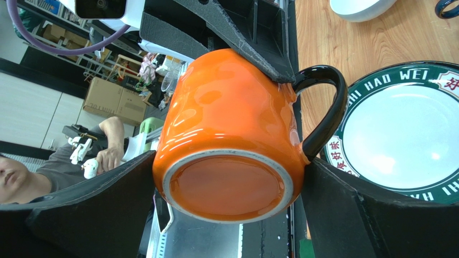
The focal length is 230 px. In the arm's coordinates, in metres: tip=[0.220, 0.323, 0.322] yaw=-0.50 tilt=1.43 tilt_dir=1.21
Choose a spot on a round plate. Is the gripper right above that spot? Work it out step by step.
Round plate: at (398, 134)
Spot straight below the gripper: (377, 208)
Error right in the image ≈ 0.060 m
Error up in the image ≈ 0.090 m
Image right, in the arm's axes = (cos(yaw), sin(yaw)) = (cos(-0.50), sin(-0.50)) = (0.878, -0.479)
Image up, in the arm's axes = (-sin(yaw), cos(yaw)) = (0.479, 0.878)
Move = error right * image right + error up * image up = 0.060 * (0.878, -0.479) + 0.090 * (0.479, 0.878) = (0.096, 0.050) m
Goal = tip + move = (0.220, 0.323) + (0.096, 0.050) = (0.316, 0.373) m
Length of the move = sqrt(0.096^2 + 0.050^2) = 0.108 m
Lined up (within 0.02 m)? 0.108 >= 0.02, so no
